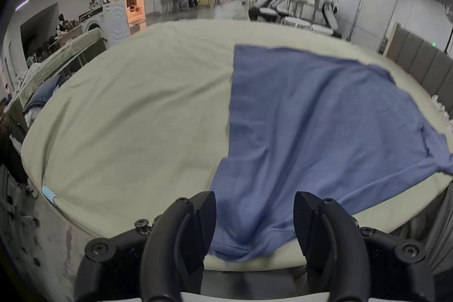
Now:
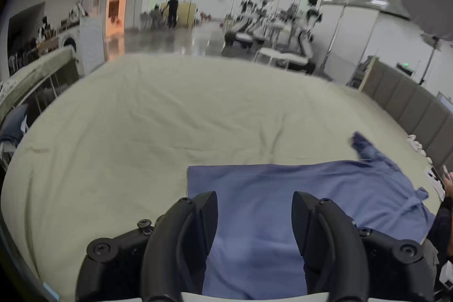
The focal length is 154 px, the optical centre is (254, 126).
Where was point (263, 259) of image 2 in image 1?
[299, 121]
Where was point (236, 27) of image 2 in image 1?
[258, 2]
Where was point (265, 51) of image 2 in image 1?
[290, 19]
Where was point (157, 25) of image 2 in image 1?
[178, 7]
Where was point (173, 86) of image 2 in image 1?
[211, 33]
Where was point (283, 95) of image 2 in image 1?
[308, 42]
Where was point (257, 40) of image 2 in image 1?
[282, 14]
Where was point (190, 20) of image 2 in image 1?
[211, 0]
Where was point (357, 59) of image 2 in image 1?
[382, 32]
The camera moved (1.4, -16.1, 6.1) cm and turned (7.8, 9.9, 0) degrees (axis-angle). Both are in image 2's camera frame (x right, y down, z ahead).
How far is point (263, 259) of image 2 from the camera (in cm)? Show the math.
Same point in image 1: (299, 121)
Lens distortion: too large to triangulate
Depth ≈ 16.1 cm
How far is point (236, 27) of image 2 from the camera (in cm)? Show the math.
Same point in image 1: (258, 2)
Lens distortion: too large to triangulate
Depth ≈ 327.3 cm
